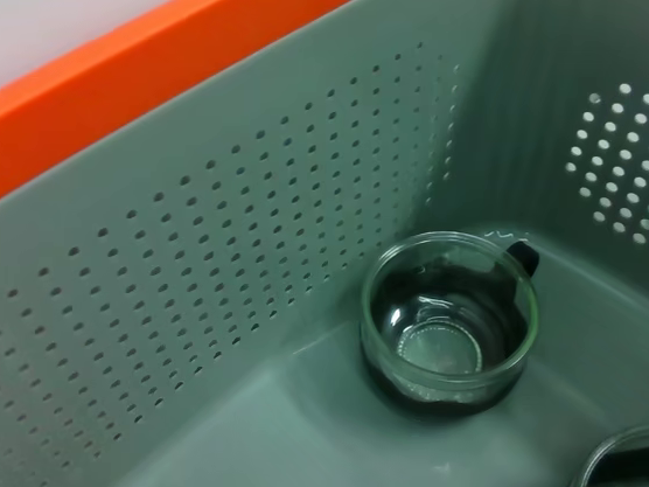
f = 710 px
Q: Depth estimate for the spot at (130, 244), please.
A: Approx. 22.4 centimeters.
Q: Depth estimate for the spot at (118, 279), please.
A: Approx. 23.0 centimeters.
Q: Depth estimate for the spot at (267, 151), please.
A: Approx. 24.2 centimeters.
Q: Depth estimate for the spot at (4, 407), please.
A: Approx. 22.7 centimeters.
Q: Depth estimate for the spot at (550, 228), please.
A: Approx. 35.3 centimeters.
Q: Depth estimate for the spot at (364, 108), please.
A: Approx. 26.1 centimeters.
